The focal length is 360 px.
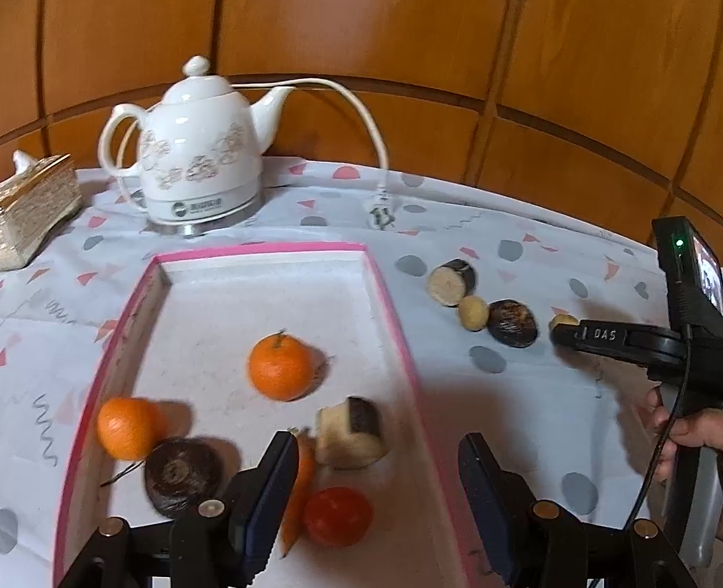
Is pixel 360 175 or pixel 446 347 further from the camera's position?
pixel 360 175

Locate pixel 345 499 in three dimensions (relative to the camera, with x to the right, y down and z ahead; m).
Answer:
(-0.008, 0.090, 0.138)

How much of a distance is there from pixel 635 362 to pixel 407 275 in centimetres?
20.7

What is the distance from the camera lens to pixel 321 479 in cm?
16.6

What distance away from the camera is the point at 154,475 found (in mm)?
130

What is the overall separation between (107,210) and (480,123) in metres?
0.54

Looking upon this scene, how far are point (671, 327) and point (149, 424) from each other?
11.72 inches

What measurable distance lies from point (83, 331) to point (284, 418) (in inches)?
7.90

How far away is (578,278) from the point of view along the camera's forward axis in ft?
1.29

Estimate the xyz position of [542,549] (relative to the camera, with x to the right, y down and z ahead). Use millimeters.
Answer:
(40, 55, 56)

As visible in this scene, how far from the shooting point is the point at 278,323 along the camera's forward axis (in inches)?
10.17

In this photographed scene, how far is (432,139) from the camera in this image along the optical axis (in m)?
0.47

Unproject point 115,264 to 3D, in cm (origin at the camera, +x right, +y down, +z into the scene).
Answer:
(-25.7, -4.0, 31.0)

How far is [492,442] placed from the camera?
7.71 inches

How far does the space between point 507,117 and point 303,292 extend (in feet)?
1.28

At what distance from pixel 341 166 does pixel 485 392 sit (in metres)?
0.36

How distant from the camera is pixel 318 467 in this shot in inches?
6.74

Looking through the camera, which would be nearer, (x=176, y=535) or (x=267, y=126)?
(x=176, y=535)

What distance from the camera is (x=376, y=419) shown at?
16.9cm

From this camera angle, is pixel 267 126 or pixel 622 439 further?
pixel 267 126

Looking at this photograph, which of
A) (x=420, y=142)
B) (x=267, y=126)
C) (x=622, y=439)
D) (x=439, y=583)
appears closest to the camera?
(x=439, y=583)

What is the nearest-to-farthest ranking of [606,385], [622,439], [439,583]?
[439,583]
[622,439]
[606,385]

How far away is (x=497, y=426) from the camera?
20.5 cm
